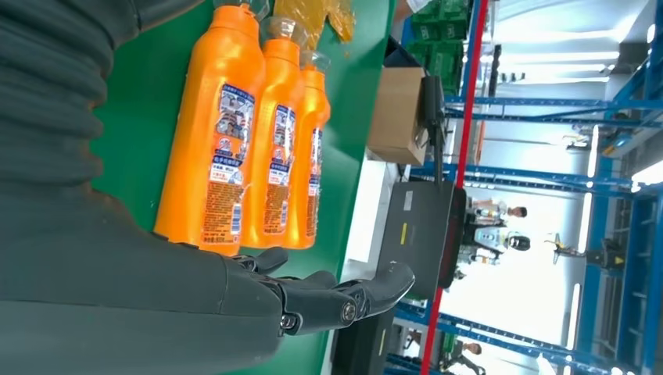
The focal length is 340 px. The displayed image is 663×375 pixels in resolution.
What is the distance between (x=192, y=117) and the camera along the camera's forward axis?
1.066 ft

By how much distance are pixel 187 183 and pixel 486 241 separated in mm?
3784

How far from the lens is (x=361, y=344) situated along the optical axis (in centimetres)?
81.8

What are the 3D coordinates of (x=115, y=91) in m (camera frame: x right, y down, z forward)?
(-0.189, -0.089, 0.293)

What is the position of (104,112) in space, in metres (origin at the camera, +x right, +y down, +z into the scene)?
(-0.195, -0.068, 0.288)

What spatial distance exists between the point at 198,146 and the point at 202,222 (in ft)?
0.238

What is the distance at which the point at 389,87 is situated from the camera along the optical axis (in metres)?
0.850

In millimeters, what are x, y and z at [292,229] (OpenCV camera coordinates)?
(-51, 52, 463)

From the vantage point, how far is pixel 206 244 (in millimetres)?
321

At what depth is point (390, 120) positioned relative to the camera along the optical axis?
2.748 feet

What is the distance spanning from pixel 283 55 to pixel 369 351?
70.7 cm

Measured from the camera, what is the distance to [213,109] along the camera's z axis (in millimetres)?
328

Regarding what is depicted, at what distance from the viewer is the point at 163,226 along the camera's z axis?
32.3cm

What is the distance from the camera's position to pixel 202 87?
329 millimetres

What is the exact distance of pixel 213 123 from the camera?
12.90 inches
